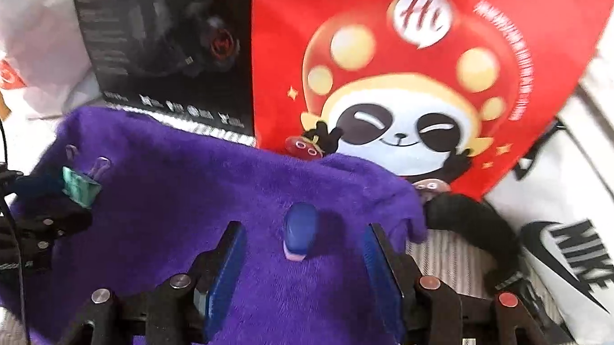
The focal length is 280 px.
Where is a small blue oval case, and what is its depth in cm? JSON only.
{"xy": [303, 216], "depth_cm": 18.0}
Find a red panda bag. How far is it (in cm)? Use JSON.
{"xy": [433, 4], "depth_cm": 12.4}
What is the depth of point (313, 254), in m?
0.195
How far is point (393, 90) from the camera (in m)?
0.167
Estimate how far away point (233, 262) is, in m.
0.092
